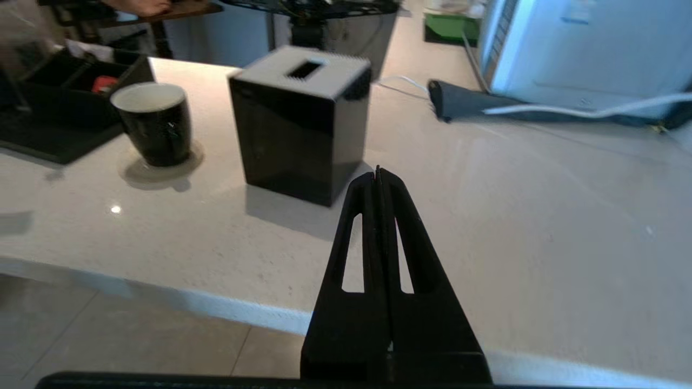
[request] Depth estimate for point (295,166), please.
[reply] Roughly 42.9 centimeters.
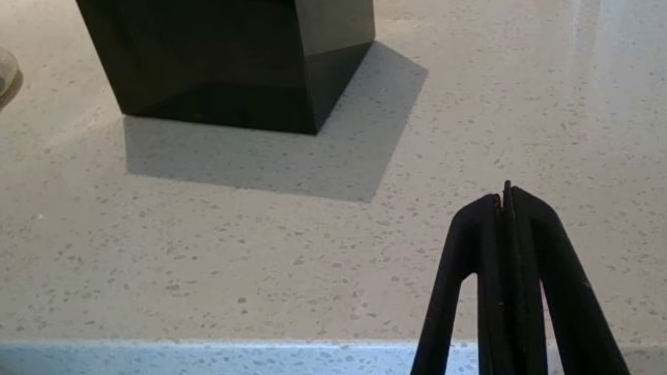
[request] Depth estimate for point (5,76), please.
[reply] Roughly 50.1 centimeters.
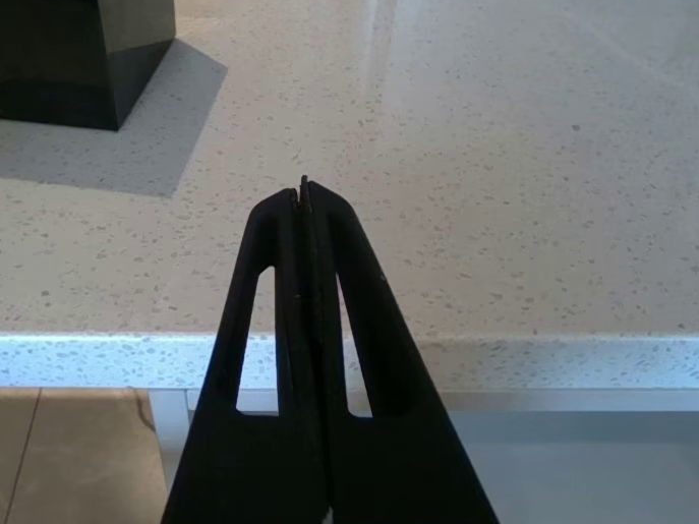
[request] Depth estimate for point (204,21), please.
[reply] Roughly 48.5 centimeters.
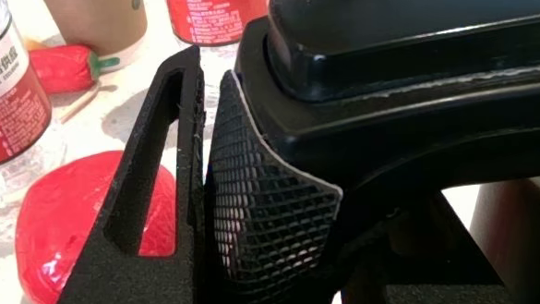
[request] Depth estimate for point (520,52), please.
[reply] Roughly 8.2 centimeters.
